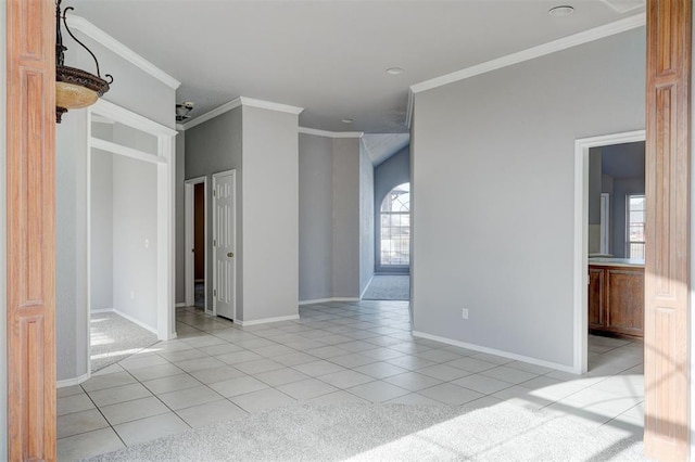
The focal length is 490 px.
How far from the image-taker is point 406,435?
2928 millimetres

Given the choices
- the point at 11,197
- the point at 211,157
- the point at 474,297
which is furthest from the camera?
the point at 211,157

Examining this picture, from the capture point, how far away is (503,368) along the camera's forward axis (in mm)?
4367

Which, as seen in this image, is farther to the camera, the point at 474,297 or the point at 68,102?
the point at 474,297

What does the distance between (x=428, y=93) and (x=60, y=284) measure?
4.07 metres

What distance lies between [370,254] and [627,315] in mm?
7490

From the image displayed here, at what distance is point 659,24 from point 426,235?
128 inches

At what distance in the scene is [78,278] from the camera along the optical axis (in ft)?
12.8

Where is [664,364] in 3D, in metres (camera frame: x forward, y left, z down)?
(2.57, -1.66, 0.71)

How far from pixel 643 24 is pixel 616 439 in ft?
9.96

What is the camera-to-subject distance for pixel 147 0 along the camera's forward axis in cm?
354

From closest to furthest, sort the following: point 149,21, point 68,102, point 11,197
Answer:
1. point 11,197
2. point 68,102
3. point 149,21

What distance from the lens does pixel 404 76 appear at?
526 cm

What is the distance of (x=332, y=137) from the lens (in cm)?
859

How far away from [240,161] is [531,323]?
397cm

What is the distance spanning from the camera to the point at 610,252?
1117cm

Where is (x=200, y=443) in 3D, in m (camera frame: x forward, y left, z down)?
(2.83, 0.85, 1.23)

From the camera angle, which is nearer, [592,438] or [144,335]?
[592,438]

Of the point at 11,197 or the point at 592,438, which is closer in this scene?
the point at 11,197

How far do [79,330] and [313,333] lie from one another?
8.68ft

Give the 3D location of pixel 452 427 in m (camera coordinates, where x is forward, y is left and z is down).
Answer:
(3.04, -0.65, 1.22)

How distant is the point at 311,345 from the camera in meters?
5.26

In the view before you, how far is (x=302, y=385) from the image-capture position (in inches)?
153
